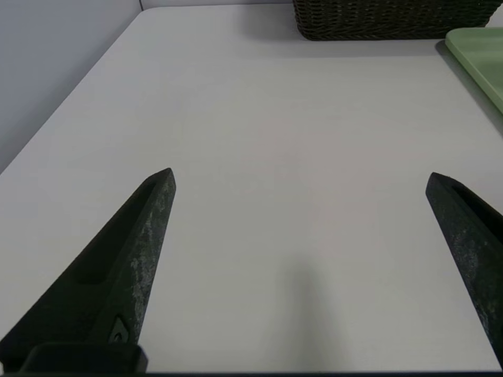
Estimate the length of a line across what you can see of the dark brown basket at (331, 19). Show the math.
True span ≈ 23.5 cm
Edges: (296, 20), (488, 20)
Apparent span = 488 − 296 = 192 px
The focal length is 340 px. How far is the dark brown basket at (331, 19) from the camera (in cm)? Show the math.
Distance = focal length × true span ÷ apparent span = 340 × 23.5 ÷ 192 = 41.6 cm
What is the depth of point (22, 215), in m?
0.238
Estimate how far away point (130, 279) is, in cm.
8.1
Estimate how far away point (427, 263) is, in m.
0.200
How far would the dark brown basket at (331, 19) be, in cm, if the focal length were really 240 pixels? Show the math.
Distance = focal length × true span ÷ apparent span = 240 × 23.5 ÷ 192 = 29.4 cm
